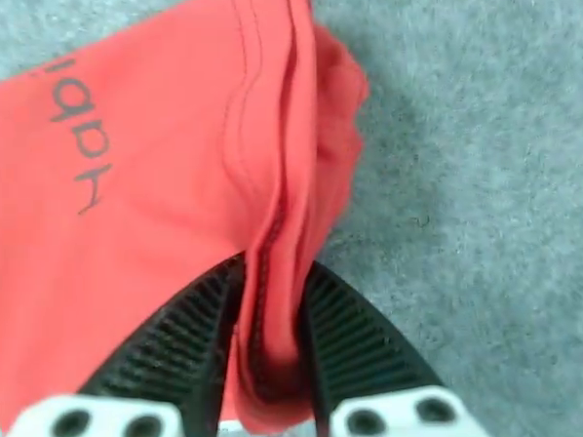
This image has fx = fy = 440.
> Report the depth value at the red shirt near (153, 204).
6.3in
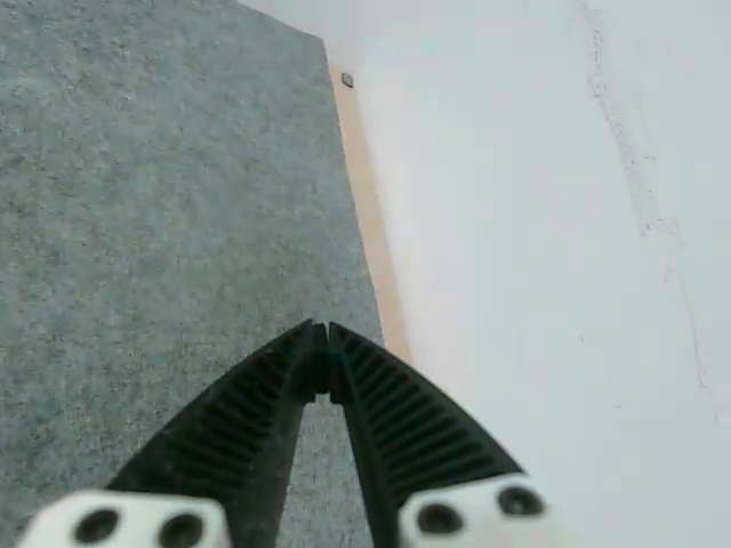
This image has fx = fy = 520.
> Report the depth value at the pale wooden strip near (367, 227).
18.7in
